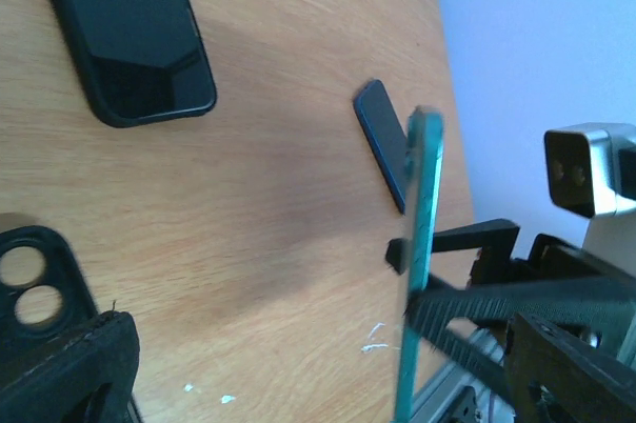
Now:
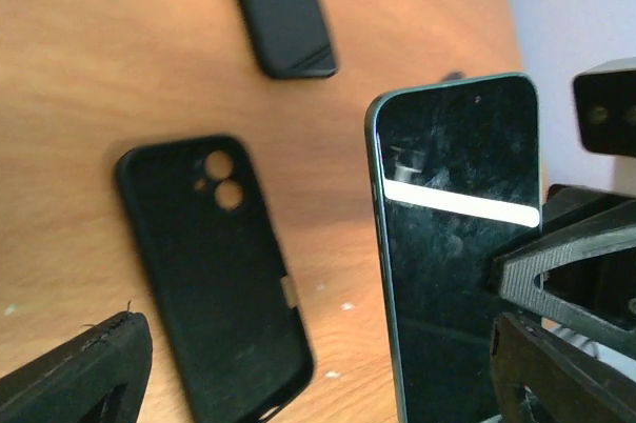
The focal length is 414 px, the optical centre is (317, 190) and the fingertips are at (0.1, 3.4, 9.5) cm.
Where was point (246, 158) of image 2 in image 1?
[66, 252]
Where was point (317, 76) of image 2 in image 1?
[188, 114]
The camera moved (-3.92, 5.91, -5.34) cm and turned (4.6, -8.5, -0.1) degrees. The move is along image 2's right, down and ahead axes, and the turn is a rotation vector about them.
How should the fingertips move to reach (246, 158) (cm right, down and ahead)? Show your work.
Same point in image 1: (66, 252)
Lens distortion: small
Corrected for the turn = (66, 252) rotated by (-4.6, 8.5, 0.1) degrees = (141, 280)
Shift in y = 280 − 158 = 122 px
Pixels from centre = 280 − 190 = 90 px
Depth = (focal length × move down − pixels from centre × move ahead) ÷ shift = (414 × 5.91 − 90 × (-5.34)) ÷ 122 = (2446.74 − (-480.6)) ÷ 122 = 2927.34 ÷ 122 = 24.0 cm
Right of the camera = (x − centre x) × depth ÷ focal length = (246 − 317) × 24.0 ÷ 414 = -4.1 cm
Down from the camera = (y − centre y) × depth ÷ focal length = (158 − 190) × 24.0 ÷ 414 = -1.9 cm
Offset = (right, down, depth) − fingertips = (-4.1, -1.9, 24.0) − (0.1, 3.4, 9.5) = (-4.2, -5.3, 14.5) cm
Between the fingers? no
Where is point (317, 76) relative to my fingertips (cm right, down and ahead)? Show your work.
Same point in image 1: (188, 114)
Lens distortion: small
Corrected for the turn = (188, 114) rotated by (-4.6, 8.5, 0.1) degrees = (254, 150)
Shift in y = 150 − 76 = 74 px
Pixels from centre = 150 − 190 = -40 px
Depth = (focal length × move down − pixels from centre × move ahead) ÷ shift = (414 × 5.91 − (-40) × (-5.34)) ÷ 74 = (2446.74 − 213.6) ÷ 74 = 2233.14 ÷ 74 = 30.2 cm
Right of the camera = (x − centre x) × depth ÷ focal length = (317 − 317) × 30.2 ÷ 414 = 0.0 cm
Down from the camera = (y − centre y) × depth ÷ focal length = (76 − 190) × 30.2 ÷ 414 = -8.3 cm
Offset = (right, down, depth) − fingertips = (0.0, -8.3, 30.2) − (0.1, 3.4, 9.5) = (-0.1, -11.7, 20.7) cm
Between the fingers? no
